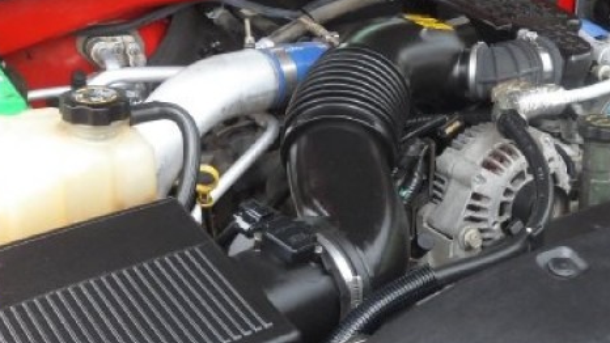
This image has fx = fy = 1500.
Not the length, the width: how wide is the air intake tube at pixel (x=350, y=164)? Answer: Best guess: 0.11 m.
